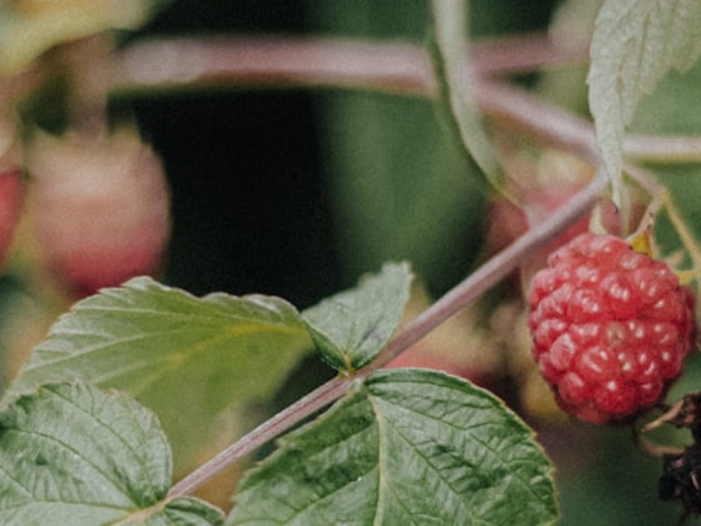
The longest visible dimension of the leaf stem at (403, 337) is 4.8 cm.
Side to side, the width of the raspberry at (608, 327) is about 1.7 cm.
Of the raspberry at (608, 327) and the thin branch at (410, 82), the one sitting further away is the thin branch.
